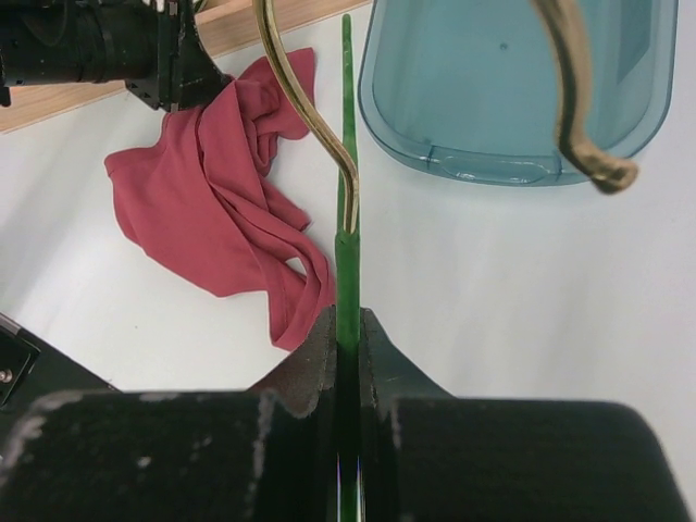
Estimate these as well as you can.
Q1. Is the distance from the camera to the spot at [629, 92] greater than the distance to the spot at [497, 145]?
A1. no

Q2. What is the distance between the spot at [629, 92] and the spot at [85, 133], measured point to point in millimetres? A rough figure will do. Number only.
A2. 610

Q3. What is the depth value of the spot at [401, 388] in millimetres? A rough figure will do. Number only.
A3. 77

Q4. In this picture, how far from the camera is the spot at [85, 133] in millimetres? A rough figure will do. Number only.
A4. 542

Q5. How far away from the viewer does the spot at [387, 23] sit in millimetres? A rough figure will do. Number only.
A5. 403

Q6. distance from the spot at [401, 388] to the spot at [497, 145] in millimetres? A rough figure will do. Number only.
A6. 400

